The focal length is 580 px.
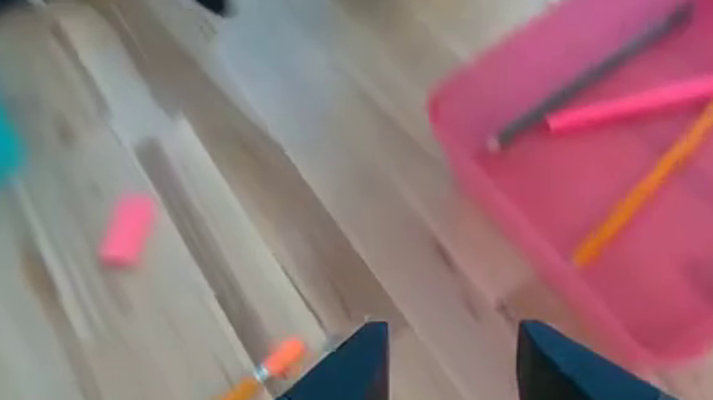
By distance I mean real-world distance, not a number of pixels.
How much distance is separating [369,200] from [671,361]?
0.634 feet

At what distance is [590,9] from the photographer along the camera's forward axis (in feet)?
1.121

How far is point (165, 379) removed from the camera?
34.2cm

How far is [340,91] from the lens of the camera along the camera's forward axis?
0.404m

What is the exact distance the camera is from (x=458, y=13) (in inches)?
16.16

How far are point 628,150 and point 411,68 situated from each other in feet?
0.492

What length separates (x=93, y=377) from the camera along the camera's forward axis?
1.172 feet

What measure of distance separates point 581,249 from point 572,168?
5.3 cm

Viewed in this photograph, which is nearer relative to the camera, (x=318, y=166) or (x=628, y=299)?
(x=628, y=299)

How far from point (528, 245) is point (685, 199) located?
0.316 ft

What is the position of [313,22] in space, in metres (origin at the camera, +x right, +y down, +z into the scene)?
(-0.030, -0.129, 0.438)

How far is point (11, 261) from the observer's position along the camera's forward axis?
41.5cm

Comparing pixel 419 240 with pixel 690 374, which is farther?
pixel 419 240

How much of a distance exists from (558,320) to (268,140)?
222 mm

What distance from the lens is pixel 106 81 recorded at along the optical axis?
473 mm

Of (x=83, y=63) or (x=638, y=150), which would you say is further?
(x=83, y=63)

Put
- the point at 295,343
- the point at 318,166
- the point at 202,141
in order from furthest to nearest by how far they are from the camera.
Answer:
1. the point at 202,141
2. the point at 318,166
3. the point at 295,343

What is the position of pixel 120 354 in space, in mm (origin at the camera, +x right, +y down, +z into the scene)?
(-144, 95, 359)

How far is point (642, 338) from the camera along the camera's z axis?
294mm

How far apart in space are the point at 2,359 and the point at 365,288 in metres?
0.240

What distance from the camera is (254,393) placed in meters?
0.325

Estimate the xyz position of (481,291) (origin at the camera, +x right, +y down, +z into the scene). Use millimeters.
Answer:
(71, 52, 323)

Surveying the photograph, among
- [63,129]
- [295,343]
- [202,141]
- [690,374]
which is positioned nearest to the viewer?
[690,374]
